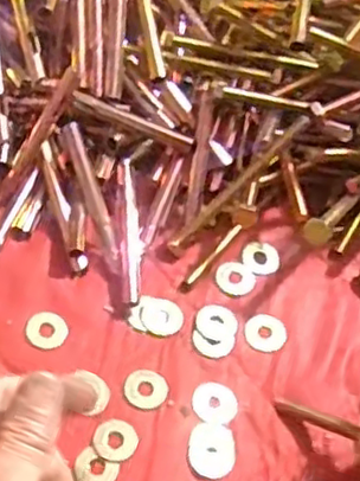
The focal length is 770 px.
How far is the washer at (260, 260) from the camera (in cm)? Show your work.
Opposite edges: (240, 258), (280, 258)
Actual span ≈ 2.3 cm
Apparent span = 280 - 240 = 40 px
Distance = focal length * actual span / apparent span = 770 * 2.3 / 40 = 44.3 cm
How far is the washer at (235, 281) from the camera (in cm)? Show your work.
Opposite edges: (214, 279), (256, 279)
Actual span ≈ 2.4 cm
Apparent span = 256 - 214 = 42 px
Distance = focal length * actual span / apparent span = 770 * 2.4 / 42 = 44.0 cm
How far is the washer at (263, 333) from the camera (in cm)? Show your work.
Opposite edges: (243, 333), (287, 333)
Actual span ≈ 2.4 cm
Apparent span = 287 - 243 = 44 px
Distance = focal length * actual span / apparent span = 770 * 2.4 / 44 = 42.0 cm
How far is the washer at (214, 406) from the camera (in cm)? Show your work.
Opposite edges: (191, 403), (238, 403)
Actual span ≈ 2.4 cm
Apparent span = 238 - 191 = 47 px
Distance = focal length * actual span / apparent span = 770 * 2.4 / 47 = 39.3 cm
